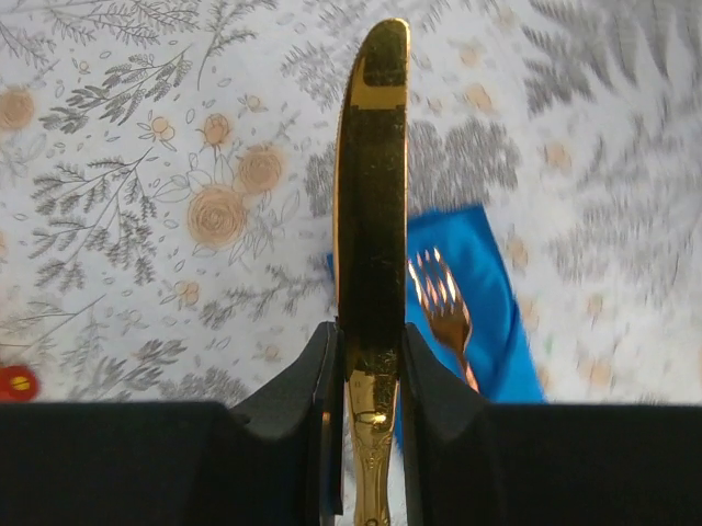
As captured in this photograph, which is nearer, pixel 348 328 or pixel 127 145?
pixel 348 328

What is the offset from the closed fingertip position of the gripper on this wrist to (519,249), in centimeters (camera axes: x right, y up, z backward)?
(9.4, 2.9, -12.9)

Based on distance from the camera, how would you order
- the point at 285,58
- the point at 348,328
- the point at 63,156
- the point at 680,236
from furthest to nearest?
1. the point at 63,156
2. the point at 285,58
3. the point at 680,236
4. the point at 348,328

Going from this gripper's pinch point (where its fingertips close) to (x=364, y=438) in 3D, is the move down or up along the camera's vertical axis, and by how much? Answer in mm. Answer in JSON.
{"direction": "down", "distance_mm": 28}

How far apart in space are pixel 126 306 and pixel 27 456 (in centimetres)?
30.8

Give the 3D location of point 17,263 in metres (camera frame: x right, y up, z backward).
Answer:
(-0.223, 0.000, -0.327)

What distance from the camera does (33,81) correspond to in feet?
1.076

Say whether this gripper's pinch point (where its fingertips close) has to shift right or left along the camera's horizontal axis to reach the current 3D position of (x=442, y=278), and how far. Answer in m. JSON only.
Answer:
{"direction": "right", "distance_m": 0.045}

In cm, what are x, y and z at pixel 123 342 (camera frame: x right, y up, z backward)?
(-14.8, -5.2, -31.4)

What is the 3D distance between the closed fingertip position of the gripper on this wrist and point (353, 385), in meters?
0.026

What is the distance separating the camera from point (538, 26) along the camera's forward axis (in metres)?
0.279

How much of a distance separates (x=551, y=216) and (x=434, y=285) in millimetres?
83

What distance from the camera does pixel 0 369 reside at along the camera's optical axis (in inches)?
12.22

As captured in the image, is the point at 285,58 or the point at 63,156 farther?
the point at 63,156

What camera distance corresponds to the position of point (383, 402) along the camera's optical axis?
0.127m

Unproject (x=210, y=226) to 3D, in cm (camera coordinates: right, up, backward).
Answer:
(-8.9, 2.3, -30.7)

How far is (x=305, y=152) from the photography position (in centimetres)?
29.9

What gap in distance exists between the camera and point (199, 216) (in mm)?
308

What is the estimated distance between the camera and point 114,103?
0.319m

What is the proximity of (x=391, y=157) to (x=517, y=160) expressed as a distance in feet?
0.640

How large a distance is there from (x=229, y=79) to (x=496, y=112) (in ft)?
0.556

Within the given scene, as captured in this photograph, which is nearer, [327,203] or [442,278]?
[442,278]

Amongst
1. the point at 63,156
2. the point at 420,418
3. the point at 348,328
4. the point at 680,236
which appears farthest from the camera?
the point at 63,156

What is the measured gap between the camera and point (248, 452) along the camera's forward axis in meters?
0.042

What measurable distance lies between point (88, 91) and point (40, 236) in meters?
0.101

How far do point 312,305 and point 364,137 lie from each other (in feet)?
0.644

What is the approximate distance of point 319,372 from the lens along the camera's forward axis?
9.9 cm
